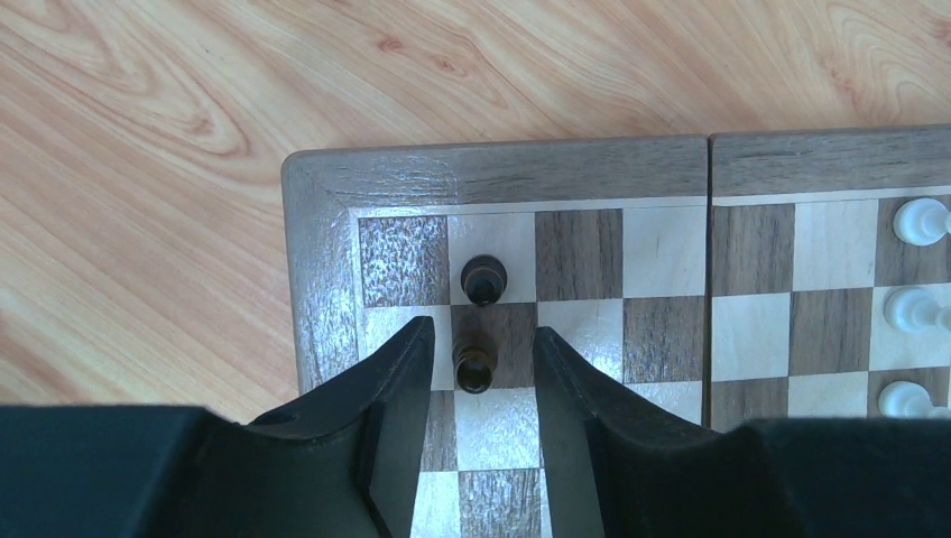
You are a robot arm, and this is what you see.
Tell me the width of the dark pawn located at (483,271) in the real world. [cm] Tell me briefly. Close to 1.5 cm.
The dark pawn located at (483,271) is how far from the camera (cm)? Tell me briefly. Its depth is about 15.8 cm.
